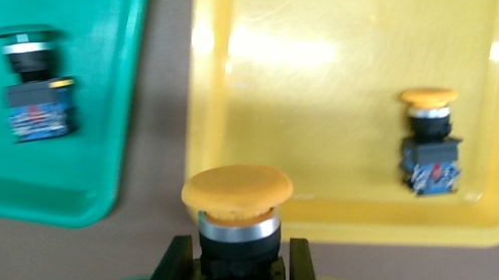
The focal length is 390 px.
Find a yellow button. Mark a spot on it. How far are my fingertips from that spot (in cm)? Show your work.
Where the fingertips would meet: pixel (242, 261), depth ≈ 16.4 cm
Yellow button: pixel (239, 192), depth ≈ 13.6 cm
Forward = object depth - fingertip depth = 13.6 - 16.4 = -2.8 cm
Right of the fingertips ≈ 0.1 cm
Down from the fingertips ≈ -3.4 cm
Distance = √(forward² + right² + down²) = √((-2.8)² + 0.1² + (-3.4)²) = 4.4 cm
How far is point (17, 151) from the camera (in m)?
0.292
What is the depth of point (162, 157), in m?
0.302
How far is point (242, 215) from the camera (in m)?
0.133
